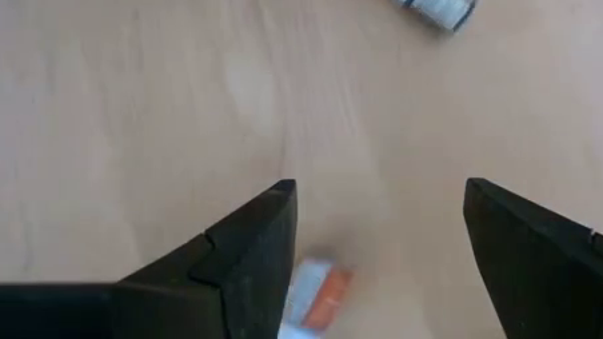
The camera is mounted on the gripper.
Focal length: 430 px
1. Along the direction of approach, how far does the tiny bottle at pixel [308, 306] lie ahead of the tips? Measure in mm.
26
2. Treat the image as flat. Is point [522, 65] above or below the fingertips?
above
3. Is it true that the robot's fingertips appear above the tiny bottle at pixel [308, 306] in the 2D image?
yes
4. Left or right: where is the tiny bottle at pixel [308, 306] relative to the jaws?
left
